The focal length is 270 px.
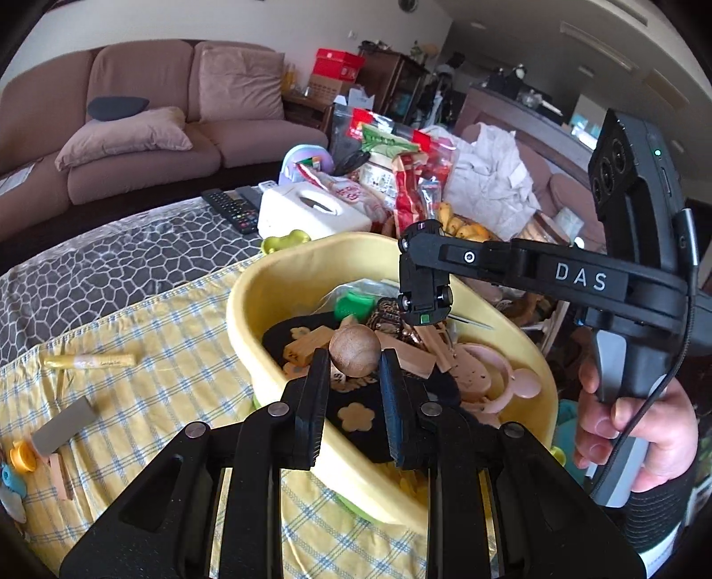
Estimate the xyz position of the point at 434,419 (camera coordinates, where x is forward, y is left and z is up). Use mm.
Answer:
(72, -24, -39)

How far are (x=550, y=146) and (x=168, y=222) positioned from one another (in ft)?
6.706

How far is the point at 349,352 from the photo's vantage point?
11.2cm

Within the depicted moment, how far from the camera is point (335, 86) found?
1.646 metres

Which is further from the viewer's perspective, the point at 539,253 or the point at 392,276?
the point at 392,276

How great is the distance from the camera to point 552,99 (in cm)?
251.6

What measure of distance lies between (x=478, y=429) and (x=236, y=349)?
0.427 feet

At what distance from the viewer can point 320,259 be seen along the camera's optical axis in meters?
0.250

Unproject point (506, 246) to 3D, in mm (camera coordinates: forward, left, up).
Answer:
(102, -64, 17)

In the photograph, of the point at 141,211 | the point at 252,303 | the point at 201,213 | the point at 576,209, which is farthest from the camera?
the point at 576,209

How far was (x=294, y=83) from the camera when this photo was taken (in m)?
1.615

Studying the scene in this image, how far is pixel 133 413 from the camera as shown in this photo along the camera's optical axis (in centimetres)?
19.5

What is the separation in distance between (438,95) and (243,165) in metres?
2.471

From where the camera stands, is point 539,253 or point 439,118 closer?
point 539,253

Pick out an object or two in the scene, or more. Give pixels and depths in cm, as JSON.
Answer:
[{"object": "wooden ball", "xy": [354, 350], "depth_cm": 11.2}, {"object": "shared yellow tub", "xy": [285, 276], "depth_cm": 22.4}]

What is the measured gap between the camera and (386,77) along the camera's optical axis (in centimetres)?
182.9

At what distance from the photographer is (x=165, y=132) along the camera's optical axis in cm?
63.6

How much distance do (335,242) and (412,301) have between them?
0.421 feet
